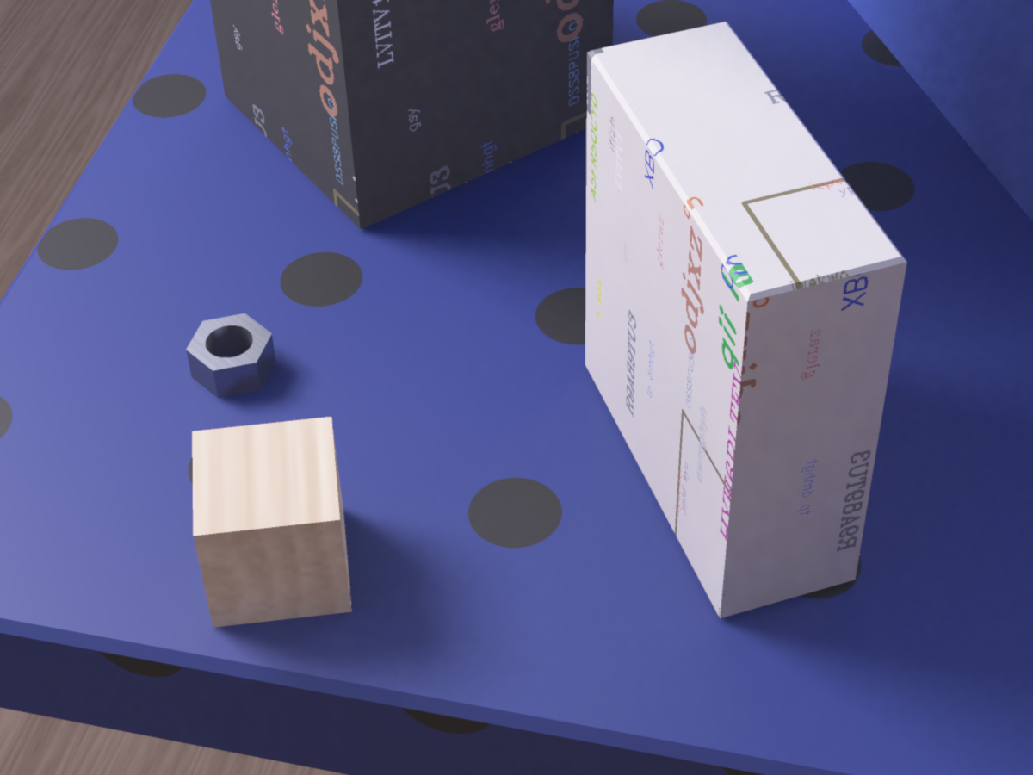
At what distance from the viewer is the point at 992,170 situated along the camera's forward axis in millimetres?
454

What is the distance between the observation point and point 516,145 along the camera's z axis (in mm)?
458

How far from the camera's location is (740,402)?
0.32 metres

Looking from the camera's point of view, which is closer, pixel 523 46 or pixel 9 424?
pixel 9 424

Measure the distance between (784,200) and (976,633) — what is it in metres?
0.10

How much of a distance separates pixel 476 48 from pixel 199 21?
110 millimetres

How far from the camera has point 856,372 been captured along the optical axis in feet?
1.06

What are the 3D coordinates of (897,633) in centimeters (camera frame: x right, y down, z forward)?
(7.2, 4.6, 35.7)

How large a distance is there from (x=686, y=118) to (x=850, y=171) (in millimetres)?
130

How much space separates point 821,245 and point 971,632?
9.0 cm

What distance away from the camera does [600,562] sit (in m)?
0.37

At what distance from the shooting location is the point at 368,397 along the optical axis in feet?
1.33

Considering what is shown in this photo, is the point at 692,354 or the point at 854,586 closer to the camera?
the point at 692,354

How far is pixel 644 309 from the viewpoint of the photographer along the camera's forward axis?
358mm

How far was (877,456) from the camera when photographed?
1.277 ft

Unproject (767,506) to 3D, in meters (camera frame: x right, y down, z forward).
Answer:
(0.045, 0.021, 0.341)

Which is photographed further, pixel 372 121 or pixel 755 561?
pixel 372 121
